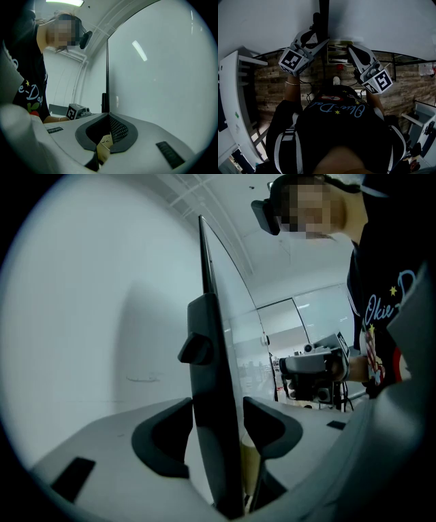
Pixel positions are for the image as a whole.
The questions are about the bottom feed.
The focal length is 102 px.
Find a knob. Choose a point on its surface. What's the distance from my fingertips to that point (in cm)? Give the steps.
Where the fingertips would meet: at (225, 394), depth ≈ 11.0 cm
Knob: at (196, 350), depth ≈ 9.4 cm
Ahead = object depth − fingertip depth = 9.4 − 11.0 = -1.6 cm
Right of the fingertips ≈ -2.9 cm
Down from the fingertips ≈ -5.0 cm
Straight-line distance = √(ahead² + right² + down²) = √((-1.6)² + (-2.9)² + (-5.0)²) = 6.0 cm
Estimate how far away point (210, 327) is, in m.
0.098
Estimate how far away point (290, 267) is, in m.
1.618
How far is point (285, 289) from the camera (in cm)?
171.3
